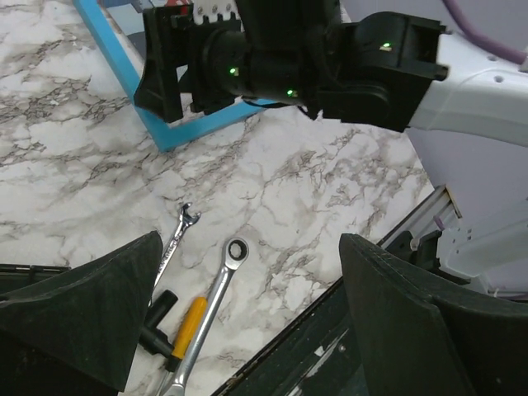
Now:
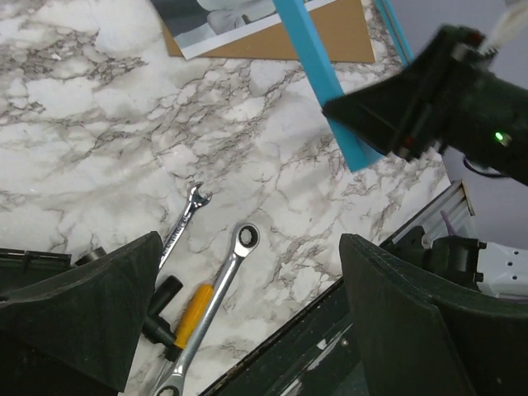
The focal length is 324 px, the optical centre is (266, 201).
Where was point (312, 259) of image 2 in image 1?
[302, 268]
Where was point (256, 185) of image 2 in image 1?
[242, 202]
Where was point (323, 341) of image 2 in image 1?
[320, 347]
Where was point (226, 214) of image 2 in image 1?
[215, 231]
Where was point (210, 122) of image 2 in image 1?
[195, 148]
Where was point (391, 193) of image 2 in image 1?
[375, 202]
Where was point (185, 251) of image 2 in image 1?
[178, 267]
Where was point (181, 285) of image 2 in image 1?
[177, 299]
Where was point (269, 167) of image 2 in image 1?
[253, 185]
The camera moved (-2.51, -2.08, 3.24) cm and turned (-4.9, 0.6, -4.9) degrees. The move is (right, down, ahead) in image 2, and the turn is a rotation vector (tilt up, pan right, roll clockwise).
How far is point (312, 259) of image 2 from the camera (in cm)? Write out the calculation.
In image 1: (302, 268)
Lens distortion: small
With the camera's turn undone = (302, 268) rotated by (4.9, -0.6, 4.9) degrees = (293, 242)
Shift in x = 293 - 312 = -19 px
Pixels from centre = 293 - 266 = 27 px
Depth = (focal length * move right - pixels from centre * move ahead) / shift = (324 * (-2.51) - 27 * 3.24) / (-19) = (-813.24 - 87.48) / (-19) = -900.72 / (-19) = 47.4 cm
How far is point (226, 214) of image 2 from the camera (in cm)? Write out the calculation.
In image 1: (215, 231)
Lens distortion: small
With the camera's turn undone = (215, 231) rotated by (4.9, -0.6, 4.9) degrees = (211, 199)
Shift in x = 211 - 226 = -15 px
Pixels from centre = 211 - 266 = -55 px
Depth = (focal length * move right - pixels from centre * move ahead) / shift = (324 * (-2.51) - (-55) * 3.24) / (-15) = (-813.24 - (-178.2)) / (-15) = -635.04 / (-15) = 42.3 cm
